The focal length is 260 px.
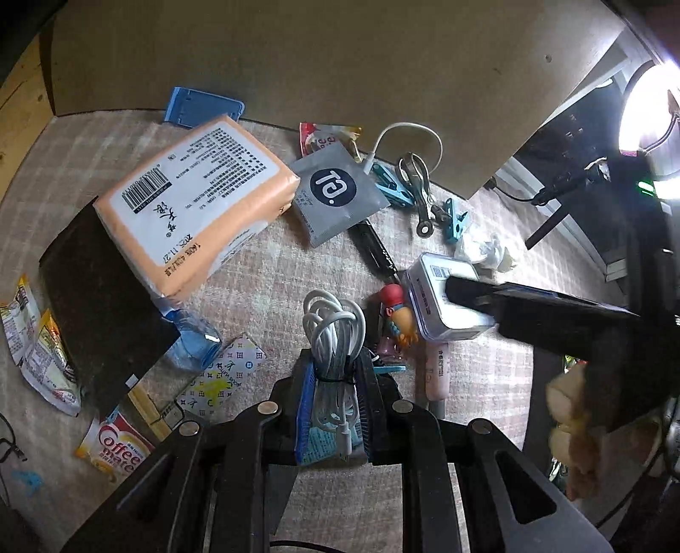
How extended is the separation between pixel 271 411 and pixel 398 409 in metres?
0.04

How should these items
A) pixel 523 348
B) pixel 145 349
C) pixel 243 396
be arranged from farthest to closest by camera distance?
pixel 523 348, pixel 243 396, pixel 145 349

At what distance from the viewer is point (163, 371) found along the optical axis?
14.1cm

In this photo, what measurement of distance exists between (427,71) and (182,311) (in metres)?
0.26

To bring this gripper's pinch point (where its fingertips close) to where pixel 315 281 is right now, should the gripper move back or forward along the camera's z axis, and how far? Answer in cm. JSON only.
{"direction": "forward", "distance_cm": 6.5}

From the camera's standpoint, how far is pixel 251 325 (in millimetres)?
171

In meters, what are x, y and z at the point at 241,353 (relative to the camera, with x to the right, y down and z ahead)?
(-0.060, 0.043, 0.155)

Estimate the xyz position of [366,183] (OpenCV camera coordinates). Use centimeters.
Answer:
(2.5, -8.4, 20.5)

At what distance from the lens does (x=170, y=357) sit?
0.14 meters

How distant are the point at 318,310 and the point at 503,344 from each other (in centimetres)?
26.0

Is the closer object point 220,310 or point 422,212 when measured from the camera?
point 220,310

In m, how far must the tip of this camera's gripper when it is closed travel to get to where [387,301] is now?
0.08

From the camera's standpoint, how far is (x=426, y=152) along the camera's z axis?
0.775 feet

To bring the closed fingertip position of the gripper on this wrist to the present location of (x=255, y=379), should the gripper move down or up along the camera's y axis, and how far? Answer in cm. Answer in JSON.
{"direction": "down", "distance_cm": 3.0}

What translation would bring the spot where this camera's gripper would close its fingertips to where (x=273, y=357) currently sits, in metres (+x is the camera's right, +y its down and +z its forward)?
(-0.043, 0.015, 0.042)

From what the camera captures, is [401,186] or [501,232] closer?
[401,186]

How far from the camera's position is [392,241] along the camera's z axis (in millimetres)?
235

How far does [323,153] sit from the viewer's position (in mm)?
203

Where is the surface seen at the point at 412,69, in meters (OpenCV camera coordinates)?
(0.064, -0.180, 0.157)

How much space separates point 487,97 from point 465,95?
24mm

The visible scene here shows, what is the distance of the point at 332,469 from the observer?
0.544 feet

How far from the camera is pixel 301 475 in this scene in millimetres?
157

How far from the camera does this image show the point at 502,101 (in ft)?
0.54

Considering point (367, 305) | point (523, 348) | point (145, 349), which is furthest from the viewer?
point (523, 348)

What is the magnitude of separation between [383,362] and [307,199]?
0.14 m

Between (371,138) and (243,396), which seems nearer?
(243,396)

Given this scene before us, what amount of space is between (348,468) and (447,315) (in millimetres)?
140
